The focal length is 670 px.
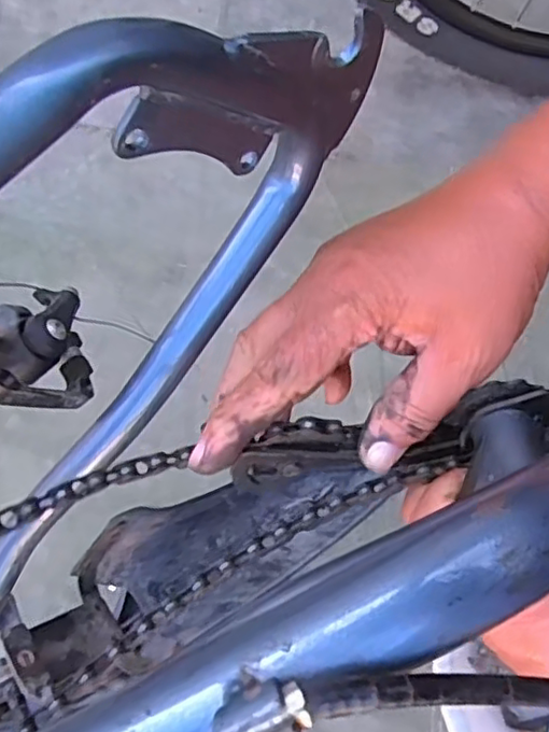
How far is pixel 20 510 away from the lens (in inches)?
8.49

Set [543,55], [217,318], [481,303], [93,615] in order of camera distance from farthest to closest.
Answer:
[543,55], [93,615], [217,318], [481,303]

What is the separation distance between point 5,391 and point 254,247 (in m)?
0.113

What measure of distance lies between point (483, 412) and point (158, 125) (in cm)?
15.8

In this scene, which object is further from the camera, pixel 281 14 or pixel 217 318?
pixel 281 14

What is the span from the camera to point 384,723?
61.1cm

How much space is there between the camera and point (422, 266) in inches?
9.54

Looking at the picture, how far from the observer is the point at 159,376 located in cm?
29.4

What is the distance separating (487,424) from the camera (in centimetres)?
25.8

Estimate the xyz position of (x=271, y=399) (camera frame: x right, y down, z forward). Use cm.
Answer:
(-0.1, 1.2, 24.7)

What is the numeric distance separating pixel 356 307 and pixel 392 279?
0.054 feet

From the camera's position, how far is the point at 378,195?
2.429 ft

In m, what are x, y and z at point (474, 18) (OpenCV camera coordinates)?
(0.201, -0.350, 0.657)

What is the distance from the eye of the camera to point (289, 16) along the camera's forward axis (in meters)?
0.818

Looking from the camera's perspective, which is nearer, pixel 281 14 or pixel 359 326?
pixel 359 326

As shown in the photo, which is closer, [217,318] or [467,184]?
[467,184]

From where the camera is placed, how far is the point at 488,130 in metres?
0.759

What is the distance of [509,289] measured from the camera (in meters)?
0.239

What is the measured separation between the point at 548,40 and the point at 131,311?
1.707 feet

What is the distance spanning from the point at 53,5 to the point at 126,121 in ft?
2.616

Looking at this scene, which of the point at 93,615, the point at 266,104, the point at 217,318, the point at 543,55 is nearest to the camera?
the point at 266,104

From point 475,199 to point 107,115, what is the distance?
2.158ft

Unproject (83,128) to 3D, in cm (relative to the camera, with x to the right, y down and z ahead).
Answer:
(-22.6, -28.3, 78.6)
